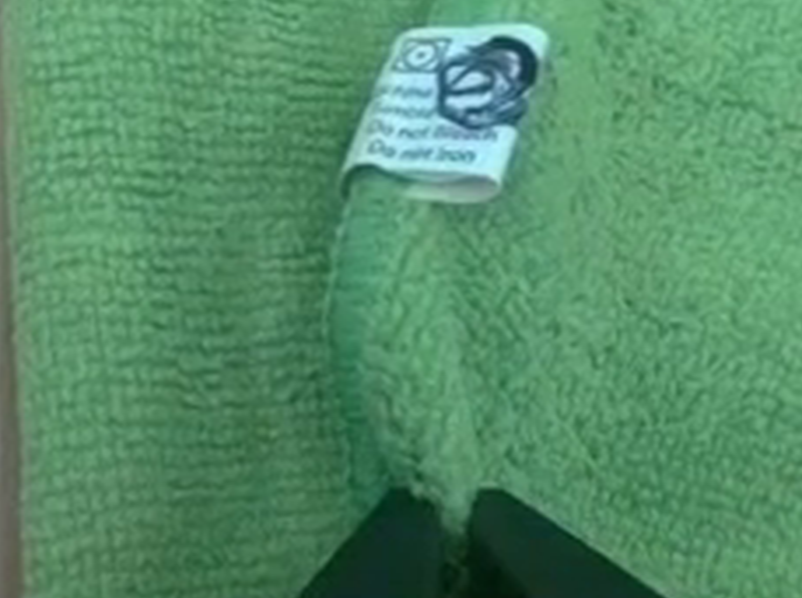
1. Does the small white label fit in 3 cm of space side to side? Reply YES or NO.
YES
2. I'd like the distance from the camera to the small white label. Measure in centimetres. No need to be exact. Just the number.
12
